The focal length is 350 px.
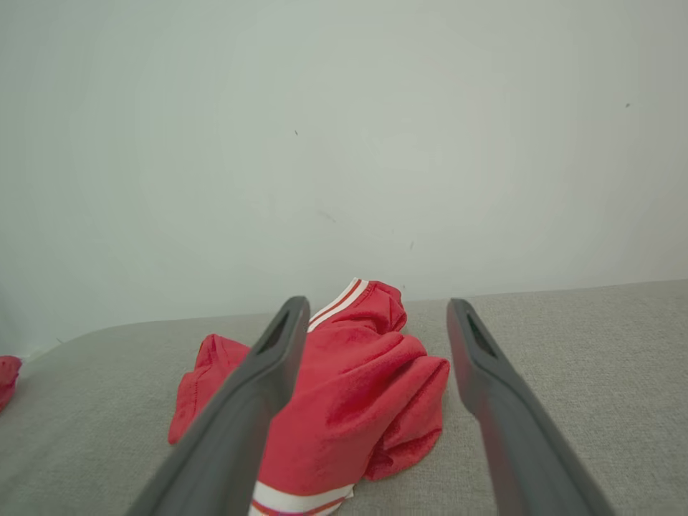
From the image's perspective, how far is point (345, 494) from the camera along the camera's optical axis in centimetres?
20.3

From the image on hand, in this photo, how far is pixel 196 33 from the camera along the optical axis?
23.43 inches

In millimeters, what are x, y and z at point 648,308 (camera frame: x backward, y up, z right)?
(-310, -49, 295)

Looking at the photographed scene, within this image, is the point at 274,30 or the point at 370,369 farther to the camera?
the point at 274,30

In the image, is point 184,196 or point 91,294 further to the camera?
point 91,294

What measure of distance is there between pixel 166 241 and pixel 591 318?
2.538 feet

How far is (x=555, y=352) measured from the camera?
0.280 meters

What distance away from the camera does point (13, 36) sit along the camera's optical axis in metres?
0.676

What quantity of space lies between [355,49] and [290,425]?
541 mm

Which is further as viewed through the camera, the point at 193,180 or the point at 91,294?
the point at 91,294

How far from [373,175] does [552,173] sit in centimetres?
29.3

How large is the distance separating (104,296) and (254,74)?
65.8 cm

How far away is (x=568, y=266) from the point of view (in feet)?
1.917

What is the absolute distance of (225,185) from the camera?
69.3 centimetres

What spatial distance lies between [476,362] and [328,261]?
2.045ft

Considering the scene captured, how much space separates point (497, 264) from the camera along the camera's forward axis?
615 millimetres

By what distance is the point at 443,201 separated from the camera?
59.3cm

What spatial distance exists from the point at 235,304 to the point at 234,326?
0.340 m

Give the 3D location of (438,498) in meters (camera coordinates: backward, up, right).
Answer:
(-0.195, -0.137, 0.053)

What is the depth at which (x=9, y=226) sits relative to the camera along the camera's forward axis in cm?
87.8

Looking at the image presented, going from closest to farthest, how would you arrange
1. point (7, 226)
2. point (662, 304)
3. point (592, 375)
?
point (592, 375)
point (662, 304)
point (7, 226)

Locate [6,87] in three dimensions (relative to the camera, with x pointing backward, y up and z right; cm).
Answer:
(-72.2, 33.6, -66.2)

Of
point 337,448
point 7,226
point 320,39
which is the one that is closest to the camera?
point 337,448
